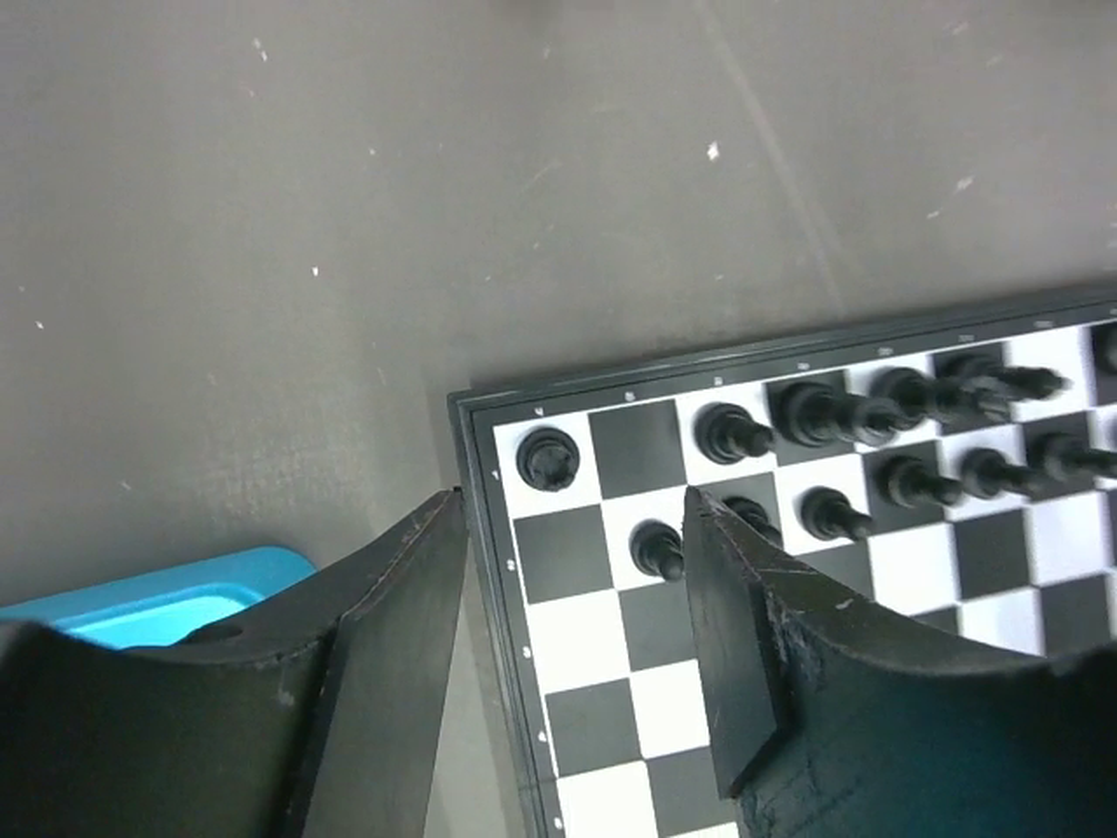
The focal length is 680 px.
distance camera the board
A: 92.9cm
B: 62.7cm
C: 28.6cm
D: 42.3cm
C

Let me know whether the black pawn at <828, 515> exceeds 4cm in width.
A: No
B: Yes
A

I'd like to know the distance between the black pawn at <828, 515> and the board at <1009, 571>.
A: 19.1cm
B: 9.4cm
B

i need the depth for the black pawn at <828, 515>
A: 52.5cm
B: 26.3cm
B

